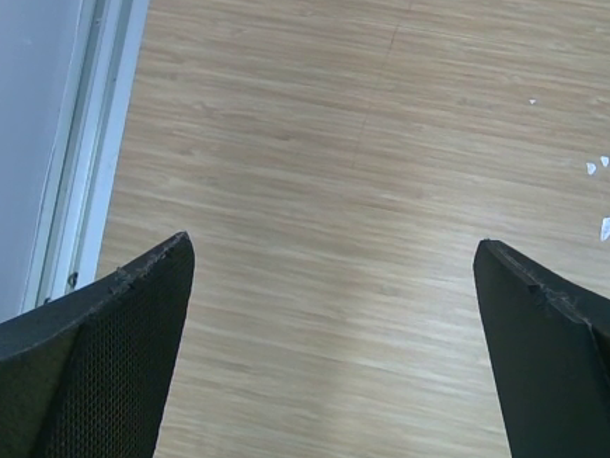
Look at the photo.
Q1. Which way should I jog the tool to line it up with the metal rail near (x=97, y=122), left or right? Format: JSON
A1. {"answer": "left"}

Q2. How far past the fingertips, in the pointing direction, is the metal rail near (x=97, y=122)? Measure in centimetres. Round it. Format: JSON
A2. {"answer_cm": 22}

